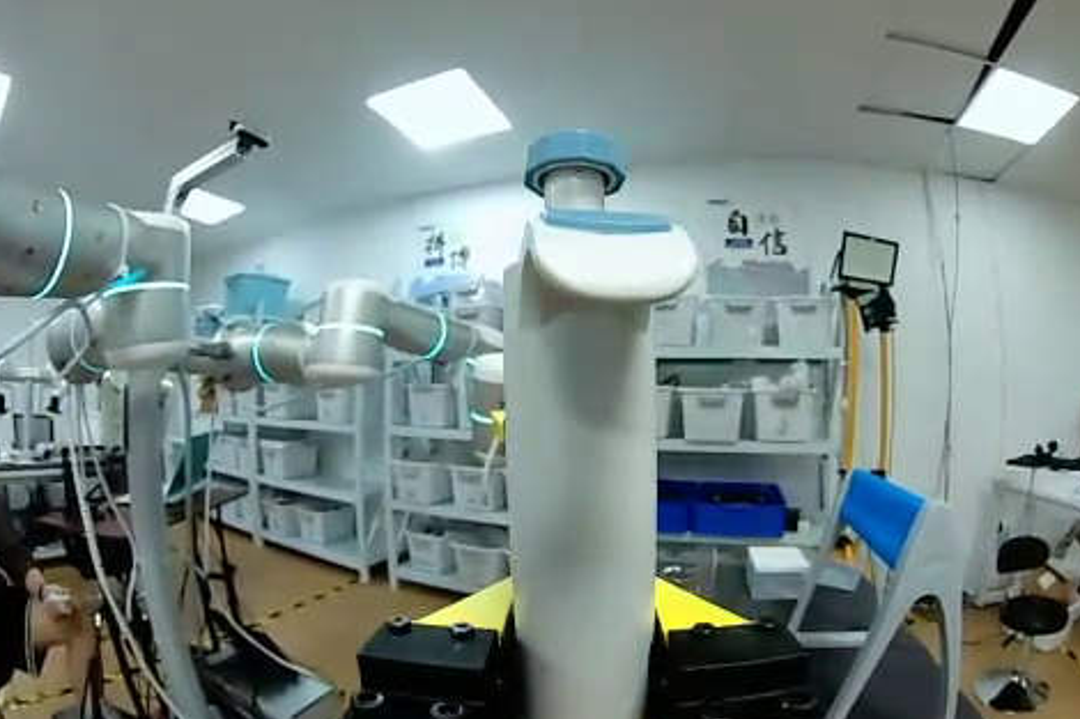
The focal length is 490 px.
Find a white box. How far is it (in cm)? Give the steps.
Position in the image: (711, 410)
Opposite edges: (683, 415), (741, 415)
Span in pixels = 741 - 683 = 58 px
Actual span: about 25.1 cm
Depth = focal length * actual span / span in pixels = 490 * 25.1 / 58 = 212.1 cm
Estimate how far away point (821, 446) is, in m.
1.957
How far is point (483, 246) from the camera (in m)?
3.019
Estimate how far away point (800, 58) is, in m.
1.593
